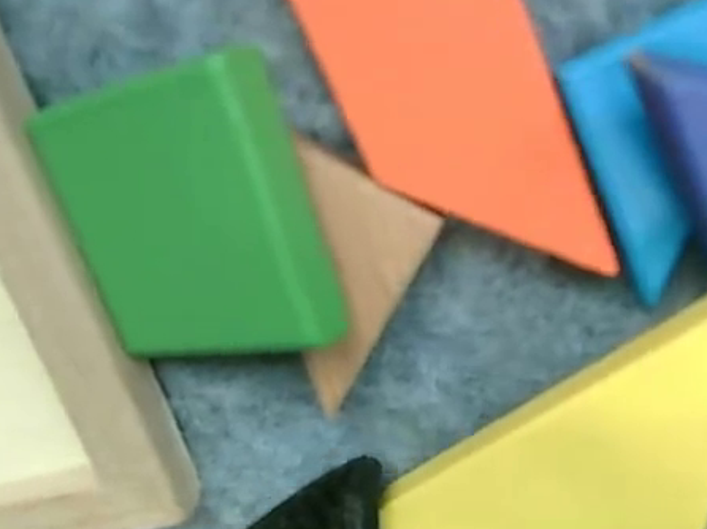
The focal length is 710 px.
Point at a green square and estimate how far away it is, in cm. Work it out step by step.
Pixel: (171, 165)
Edge pixels: (141, 78), (231, 352)
Size in pixels = sqrt((231 - 141)^2 + (352 - 78)^2) = 288 px
True size: about 3.5 cm
Depth = focal length * true size / size in pixels = 710 * 3.5 / 288 = 8.6 cm
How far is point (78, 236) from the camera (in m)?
0.098
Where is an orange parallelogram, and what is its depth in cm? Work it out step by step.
Pixel: (431, 62)
Edge pixels: (365, 158), (549, 71)
Size in pixels = sqrt((549 - 365)^2 + (158 - 71)^2) = 204 px
True size: about 2.5 cm
Depth = focal length * true size / size in pixels = 710 * 2.5 / 204 = 8.7 cm
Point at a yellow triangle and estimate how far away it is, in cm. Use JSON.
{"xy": [555, 528], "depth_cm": 10.7}
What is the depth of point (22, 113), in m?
0.093
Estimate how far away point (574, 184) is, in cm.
9.2
